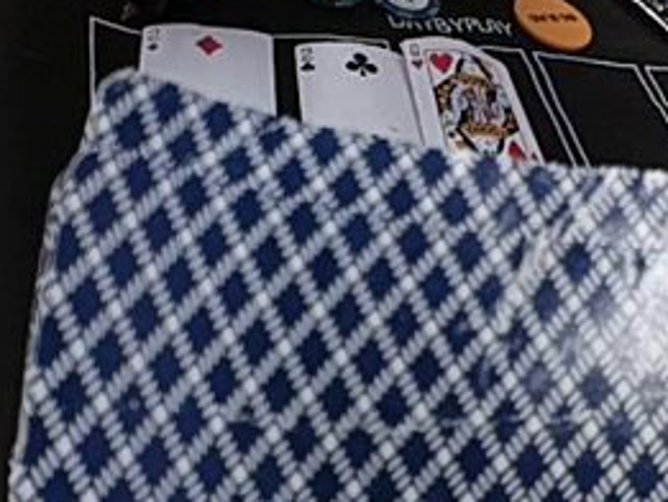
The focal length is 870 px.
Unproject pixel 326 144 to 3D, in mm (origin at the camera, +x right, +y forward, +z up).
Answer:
(-1, 64, 8)

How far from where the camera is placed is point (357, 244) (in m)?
0.061

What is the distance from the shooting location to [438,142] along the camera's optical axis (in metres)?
0.386

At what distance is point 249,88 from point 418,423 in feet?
1.099

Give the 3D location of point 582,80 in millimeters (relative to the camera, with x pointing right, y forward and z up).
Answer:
(132, 452, 93)

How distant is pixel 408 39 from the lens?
1.372 ft

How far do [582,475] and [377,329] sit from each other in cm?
1.7

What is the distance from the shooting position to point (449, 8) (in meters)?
0.461

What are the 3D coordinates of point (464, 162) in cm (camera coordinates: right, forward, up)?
(1.0, 6.5, 0.7)

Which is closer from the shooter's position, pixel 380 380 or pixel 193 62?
pixel 380 380

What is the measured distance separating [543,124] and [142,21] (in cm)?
19.9

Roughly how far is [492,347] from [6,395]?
0.228 metres

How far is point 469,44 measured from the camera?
44.6 cm

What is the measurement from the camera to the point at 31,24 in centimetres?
35.6

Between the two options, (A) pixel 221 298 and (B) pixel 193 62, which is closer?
(A) pixel 221 298

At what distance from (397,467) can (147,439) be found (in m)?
0.017

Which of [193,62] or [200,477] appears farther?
[193,62]

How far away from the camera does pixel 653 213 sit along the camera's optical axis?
0.063 metres

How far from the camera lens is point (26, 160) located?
312 millimetres

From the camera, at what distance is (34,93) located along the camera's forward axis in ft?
1.093
